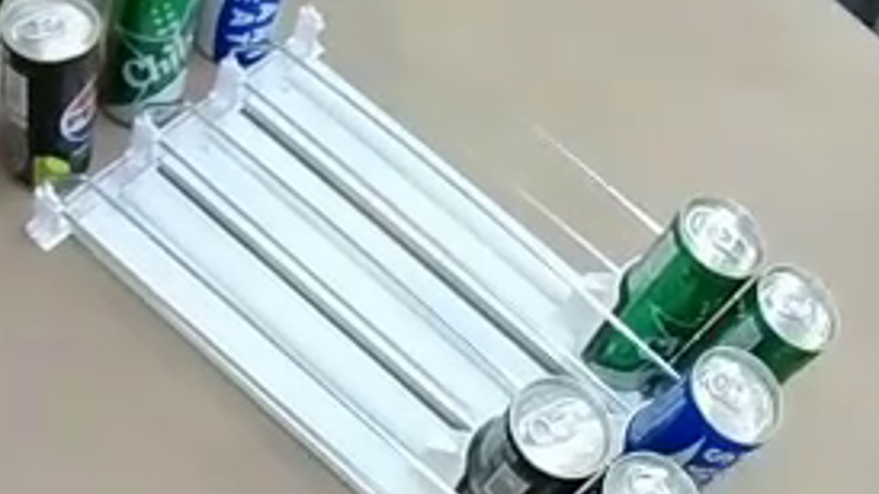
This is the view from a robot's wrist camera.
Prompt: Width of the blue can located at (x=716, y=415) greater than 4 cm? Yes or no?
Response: Yes

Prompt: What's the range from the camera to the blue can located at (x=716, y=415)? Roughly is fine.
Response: 21 in

